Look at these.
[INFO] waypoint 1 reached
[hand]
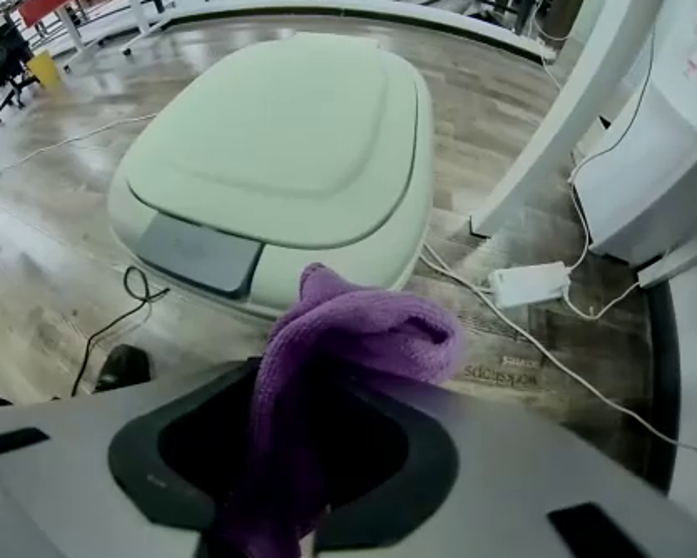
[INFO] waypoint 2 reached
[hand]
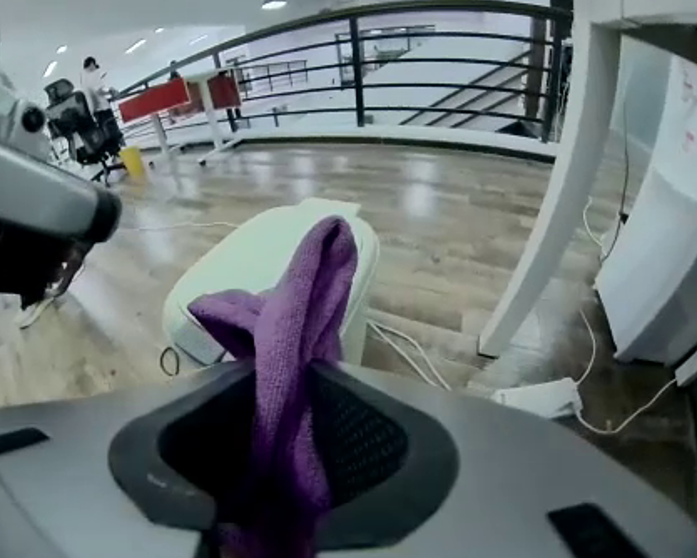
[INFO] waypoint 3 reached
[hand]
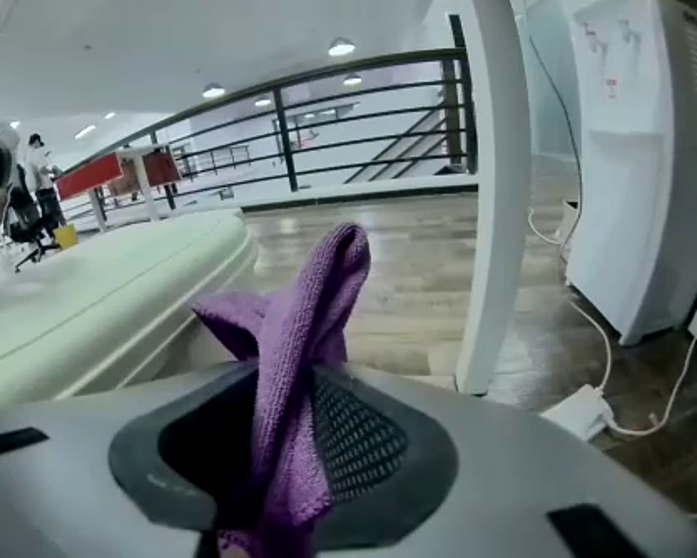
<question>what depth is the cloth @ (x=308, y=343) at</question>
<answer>Around 10.3 centimeters.</answer>
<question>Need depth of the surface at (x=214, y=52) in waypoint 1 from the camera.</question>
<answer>Around 87.3 centimeters.</answer>
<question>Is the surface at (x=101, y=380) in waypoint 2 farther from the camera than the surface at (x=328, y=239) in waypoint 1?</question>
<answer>Yes.</answer>
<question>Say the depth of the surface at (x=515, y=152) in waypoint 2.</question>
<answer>Around 156.0 centimeters.</answer>
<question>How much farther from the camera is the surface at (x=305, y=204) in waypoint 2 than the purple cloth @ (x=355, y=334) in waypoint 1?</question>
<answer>29.4 centimeters.</answer>
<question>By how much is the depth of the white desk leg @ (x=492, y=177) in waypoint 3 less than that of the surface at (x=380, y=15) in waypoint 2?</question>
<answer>95.6 centimeters.</answer>
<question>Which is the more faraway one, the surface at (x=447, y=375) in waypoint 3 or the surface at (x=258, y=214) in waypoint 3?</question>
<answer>The surface at (x=258, y=214) in waypoint 3.</answer>
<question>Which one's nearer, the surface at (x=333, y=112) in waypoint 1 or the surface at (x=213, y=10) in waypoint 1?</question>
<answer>The surface at (x=333, y=112) in waypoint 1.</answer>
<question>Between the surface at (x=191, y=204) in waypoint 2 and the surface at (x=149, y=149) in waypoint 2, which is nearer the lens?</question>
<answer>The surface at (x=191, y=204) in waypoint 2.</answer>
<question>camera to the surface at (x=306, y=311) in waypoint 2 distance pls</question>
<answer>Around 10.9 centimeters.</answer>
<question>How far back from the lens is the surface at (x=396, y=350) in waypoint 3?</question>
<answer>Around 59.7 centimeters.</answer>
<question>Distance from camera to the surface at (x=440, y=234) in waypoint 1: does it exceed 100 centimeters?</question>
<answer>No.</answer>
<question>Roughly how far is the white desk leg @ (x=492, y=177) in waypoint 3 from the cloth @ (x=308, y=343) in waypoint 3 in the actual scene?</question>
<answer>Around 29.9 centimeters.</answer>
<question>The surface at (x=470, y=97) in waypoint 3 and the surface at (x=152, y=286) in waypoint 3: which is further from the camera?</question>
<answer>The surface at (x=470, y=97) in waypoint 3.</answer>
